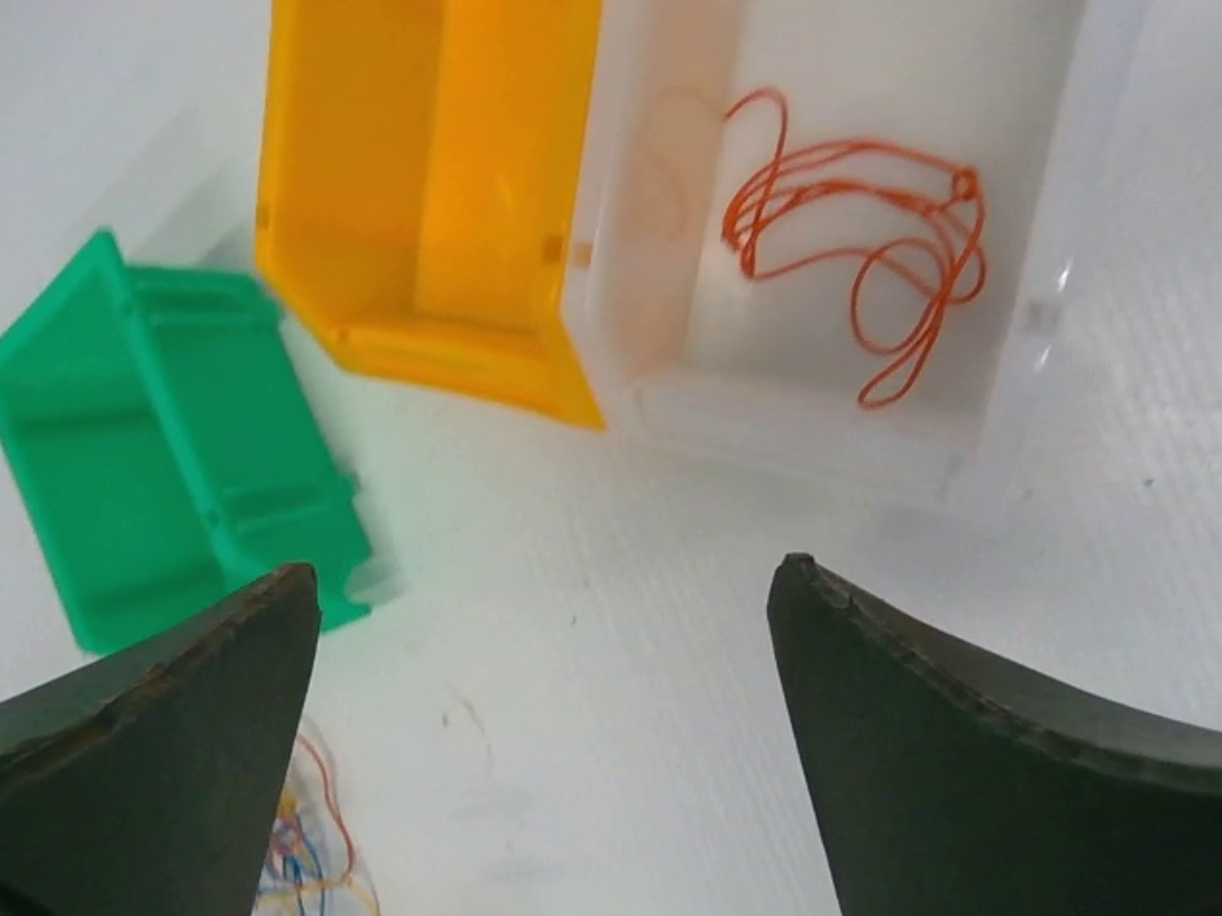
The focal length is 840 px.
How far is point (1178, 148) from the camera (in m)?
0.224
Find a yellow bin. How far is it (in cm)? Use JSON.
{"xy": [427, 105], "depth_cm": 32.7}
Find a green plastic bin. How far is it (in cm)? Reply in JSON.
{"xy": [215, 436], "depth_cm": 32.9}
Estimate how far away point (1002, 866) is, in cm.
7.3
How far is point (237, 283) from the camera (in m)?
0.377
